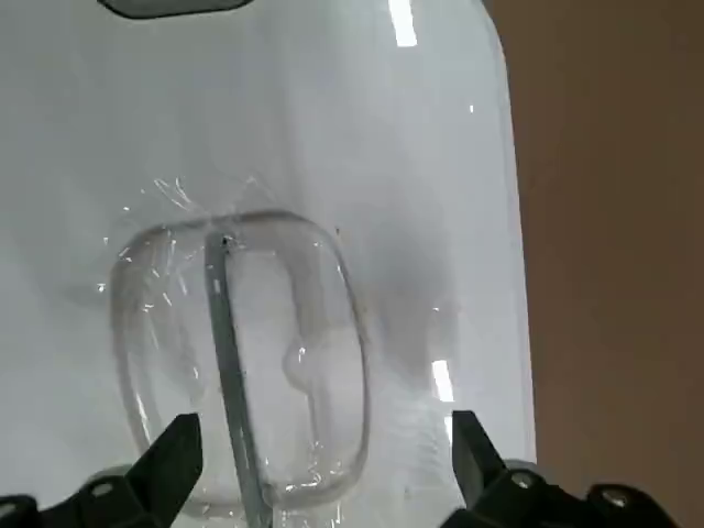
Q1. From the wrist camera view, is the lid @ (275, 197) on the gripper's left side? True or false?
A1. True.

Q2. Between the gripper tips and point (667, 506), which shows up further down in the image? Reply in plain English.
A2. In the image, point (667, 506) appears further down.

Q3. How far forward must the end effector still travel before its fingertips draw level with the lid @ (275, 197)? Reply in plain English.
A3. In the gripper's forward direction, the gap from the tips to the lid @ (275, 197) measures 33 millimetres.

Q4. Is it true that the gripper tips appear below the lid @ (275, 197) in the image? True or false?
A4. True.

